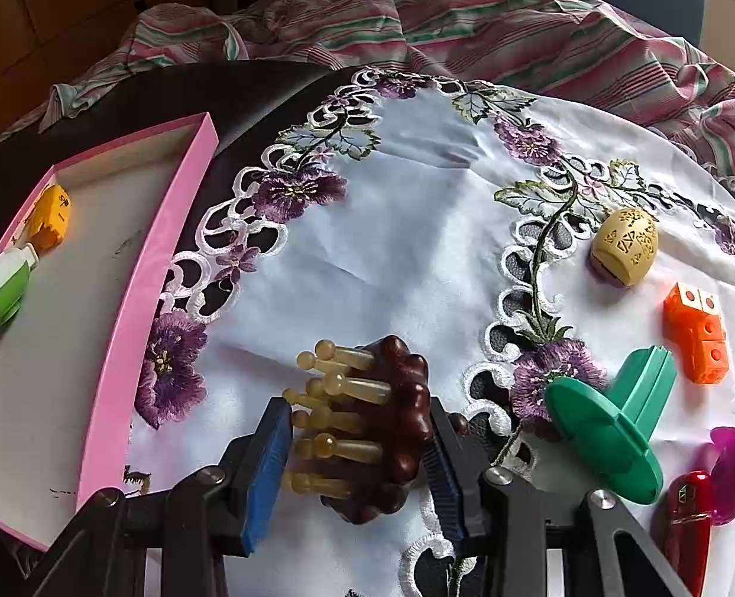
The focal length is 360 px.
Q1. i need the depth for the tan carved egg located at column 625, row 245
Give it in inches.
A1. 7.0 in

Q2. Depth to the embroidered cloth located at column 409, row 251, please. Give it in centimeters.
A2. 19.9 cm

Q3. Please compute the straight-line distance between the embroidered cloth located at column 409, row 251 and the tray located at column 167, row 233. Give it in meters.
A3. 0.138 m

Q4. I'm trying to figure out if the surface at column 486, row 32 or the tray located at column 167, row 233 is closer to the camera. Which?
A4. the tray located at column 167, row 233

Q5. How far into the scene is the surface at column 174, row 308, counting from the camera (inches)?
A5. 6.8 in

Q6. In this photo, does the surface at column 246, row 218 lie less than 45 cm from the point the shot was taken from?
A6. yes

